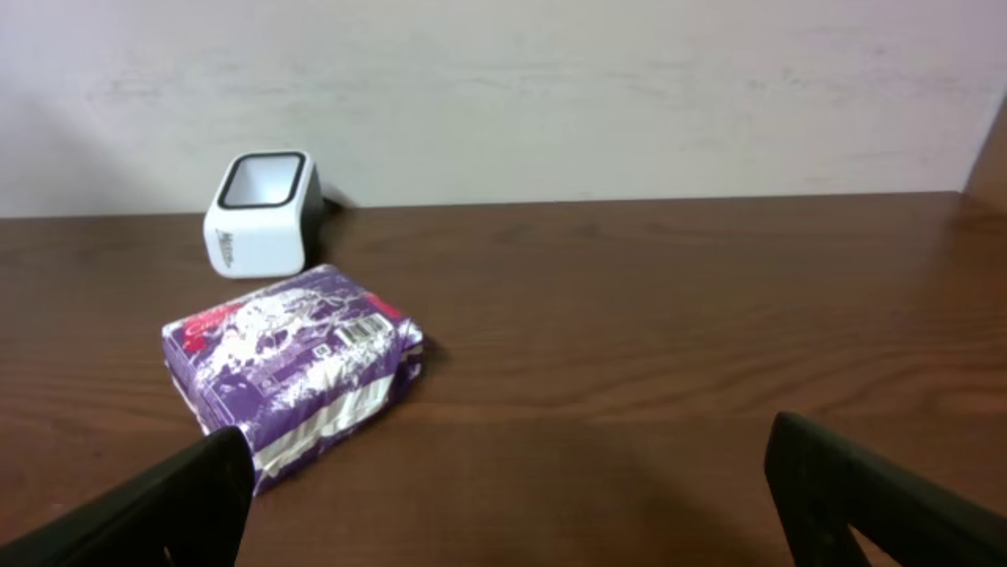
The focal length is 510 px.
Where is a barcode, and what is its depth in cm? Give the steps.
Pixel: (368, 325)
Opposite edges: (343, 338), (384, 319)
Size in the image = sqrt((384 - 343)^2 + (338 - 319)^2) = 45 px
Physical size: about 2.7 cm
Depth = focal length * physical size / size in the image = 510 * 2.7 / 45 = 30.6 cm
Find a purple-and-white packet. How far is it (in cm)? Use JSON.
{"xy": [291, 361], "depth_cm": 28.1}
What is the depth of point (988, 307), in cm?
40.2
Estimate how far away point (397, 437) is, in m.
0.31
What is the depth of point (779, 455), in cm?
9.3
